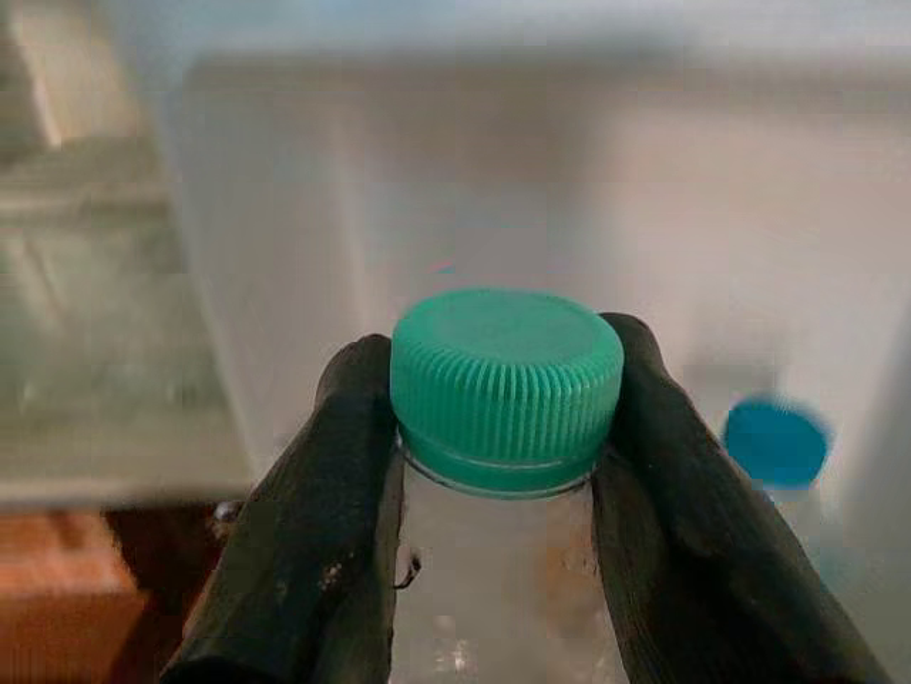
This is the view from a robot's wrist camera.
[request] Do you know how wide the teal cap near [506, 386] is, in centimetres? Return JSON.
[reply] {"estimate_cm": 2.9}
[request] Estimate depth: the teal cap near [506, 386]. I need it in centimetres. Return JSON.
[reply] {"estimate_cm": 6.6}
